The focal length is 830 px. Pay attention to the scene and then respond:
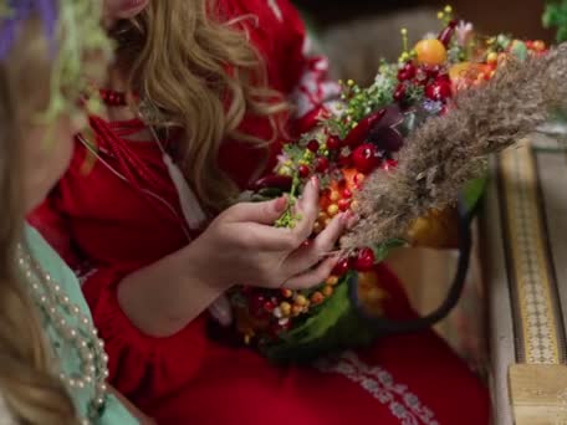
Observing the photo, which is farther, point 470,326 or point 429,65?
point 470,326

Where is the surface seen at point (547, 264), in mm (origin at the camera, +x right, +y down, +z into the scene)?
(254, 50, 787)

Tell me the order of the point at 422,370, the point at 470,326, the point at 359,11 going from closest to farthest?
the point at 422,370 → the point at 470,326 → the point at 359,11

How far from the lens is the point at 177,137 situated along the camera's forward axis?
79cm

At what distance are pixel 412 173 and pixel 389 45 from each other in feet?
3.48

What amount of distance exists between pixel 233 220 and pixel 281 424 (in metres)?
0.24

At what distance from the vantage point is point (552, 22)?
2.87ft

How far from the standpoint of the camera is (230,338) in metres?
0.85

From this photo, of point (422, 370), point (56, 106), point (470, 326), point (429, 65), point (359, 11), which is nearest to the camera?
point (56, 106)

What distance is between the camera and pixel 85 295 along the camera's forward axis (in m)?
0.77

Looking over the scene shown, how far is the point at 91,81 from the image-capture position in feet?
1.81

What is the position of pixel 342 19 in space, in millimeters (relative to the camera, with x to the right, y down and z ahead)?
(133, -434, 1858)

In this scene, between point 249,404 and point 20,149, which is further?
point 249,404

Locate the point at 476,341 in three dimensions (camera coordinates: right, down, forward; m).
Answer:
(0.25, 0.16, 1.04)

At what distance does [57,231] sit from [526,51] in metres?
0.46

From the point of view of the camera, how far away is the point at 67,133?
1.62ft

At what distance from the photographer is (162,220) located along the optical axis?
0.80m

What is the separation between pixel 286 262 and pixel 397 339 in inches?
11.0

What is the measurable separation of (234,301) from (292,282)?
0.32 ft

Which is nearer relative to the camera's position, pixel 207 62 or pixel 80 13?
pixel 80 13

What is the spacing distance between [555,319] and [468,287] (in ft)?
1.43

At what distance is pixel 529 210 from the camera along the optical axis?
85 cm

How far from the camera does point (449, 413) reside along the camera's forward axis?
2.71 ft
